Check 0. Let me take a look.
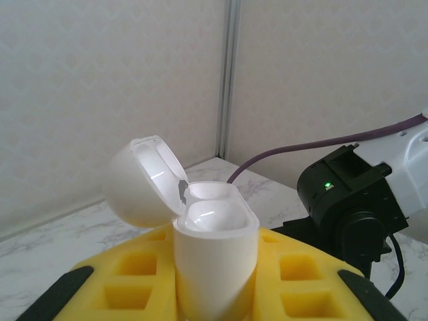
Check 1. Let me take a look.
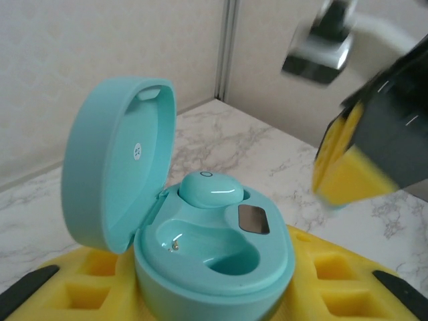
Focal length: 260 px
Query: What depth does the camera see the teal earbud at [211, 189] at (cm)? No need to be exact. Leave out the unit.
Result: 8
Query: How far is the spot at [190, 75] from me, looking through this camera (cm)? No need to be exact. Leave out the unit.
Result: 80
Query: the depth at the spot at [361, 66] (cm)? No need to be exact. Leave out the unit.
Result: 18
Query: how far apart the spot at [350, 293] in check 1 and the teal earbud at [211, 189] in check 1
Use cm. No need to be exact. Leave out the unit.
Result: 4
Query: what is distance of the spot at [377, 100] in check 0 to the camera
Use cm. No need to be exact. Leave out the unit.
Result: 64
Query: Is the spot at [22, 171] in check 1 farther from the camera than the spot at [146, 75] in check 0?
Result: Nope.
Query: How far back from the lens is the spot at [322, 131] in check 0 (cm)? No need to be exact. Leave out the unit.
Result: 75
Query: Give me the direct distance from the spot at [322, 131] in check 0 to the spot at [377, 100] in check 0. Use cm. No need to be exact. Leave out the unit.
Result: 16
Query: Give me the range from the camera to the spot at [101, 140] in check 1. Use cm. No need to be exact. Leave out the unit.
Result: 5
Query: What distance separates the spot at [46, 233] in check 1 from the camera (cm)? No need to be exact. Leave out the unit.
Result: 44
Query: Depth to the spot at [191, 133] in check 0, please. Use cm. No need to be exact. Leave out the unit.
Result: 88
